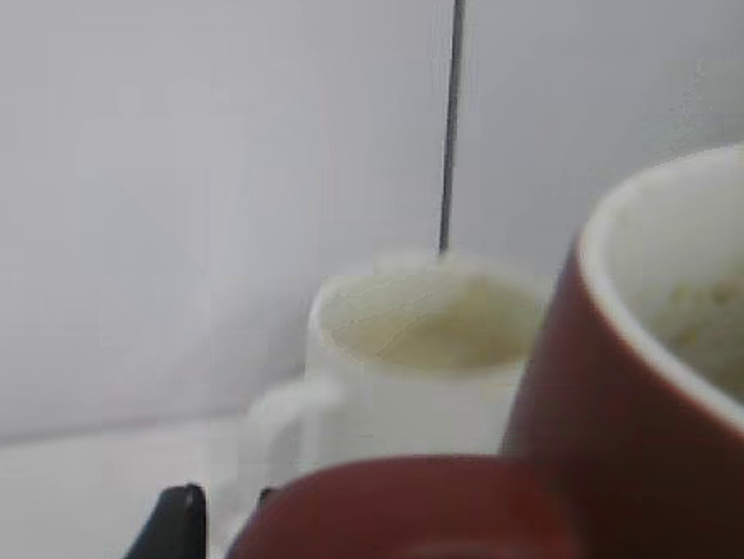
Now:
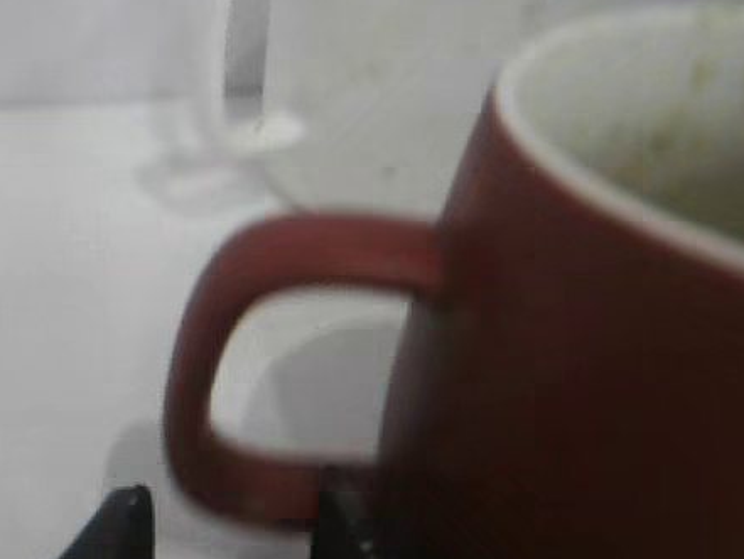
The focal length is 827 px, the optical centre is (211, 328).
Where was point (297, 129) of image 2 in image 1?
hidden
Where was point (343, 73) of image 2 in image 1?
hidden
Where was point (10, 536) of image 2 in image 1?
out of view
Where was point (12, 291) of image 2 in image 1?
out of view
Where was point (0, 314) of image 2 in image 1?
out of view
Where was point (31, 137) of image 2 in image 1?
[101, 482]
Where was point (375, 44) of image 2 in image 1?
hidden
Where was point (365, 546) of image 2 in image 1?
on the gripper
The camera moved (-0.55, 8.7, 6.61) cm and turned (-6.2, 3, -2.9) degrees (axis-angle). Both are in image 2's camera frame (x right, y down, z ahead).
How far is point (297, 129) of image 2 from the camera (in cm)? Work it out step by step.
Match in image 1: hidden, so can't triangulate
Depth by eye: about 22.2 cm
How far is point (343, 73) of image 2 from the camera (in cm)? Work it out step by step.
Match in image 1: hidden, so can't triangulate
Depth by eye: about 20.6 cm
